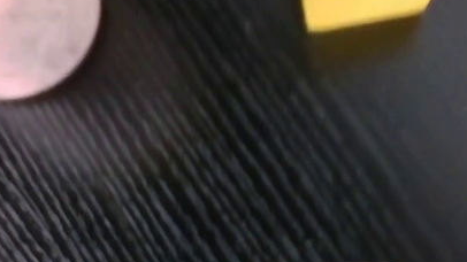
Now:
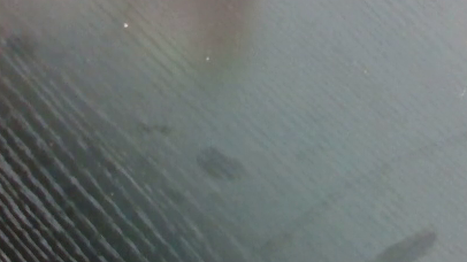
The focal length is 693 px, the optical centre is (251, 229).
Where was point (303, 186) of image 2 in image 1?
out of view
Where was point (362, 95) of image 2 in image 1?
out of view
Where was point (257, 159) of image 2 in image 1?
out of view
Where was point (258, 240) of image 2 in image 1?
out of view
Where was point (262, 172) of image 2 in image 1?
out of view
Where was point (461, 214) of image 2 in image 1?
out of view
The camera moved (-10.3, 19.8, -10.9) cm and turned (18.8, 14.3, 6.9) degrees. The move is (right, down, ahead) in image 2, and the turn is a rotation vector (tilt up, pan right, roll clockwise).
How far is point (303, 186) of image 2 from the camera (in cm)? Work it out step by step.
In image 1: out of view, so can't triangulate
Depth ≈ 22.1 cm
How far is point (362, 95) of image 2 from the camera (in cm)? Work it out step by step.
In image 1: out of view, so can't triangulate
Depth ≈ 24.1 cm
